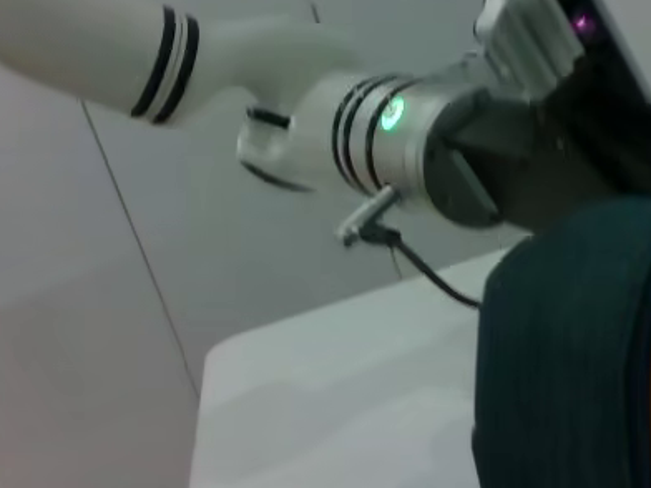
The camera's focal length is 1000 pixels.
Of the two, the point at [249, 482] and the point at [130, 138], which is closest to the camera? The point at [249, 482]
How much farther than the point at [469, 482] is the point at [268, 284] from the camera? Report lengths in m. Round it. 1.1 m
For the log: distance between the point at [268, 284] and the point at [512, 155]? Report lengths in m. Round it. 1.3 m
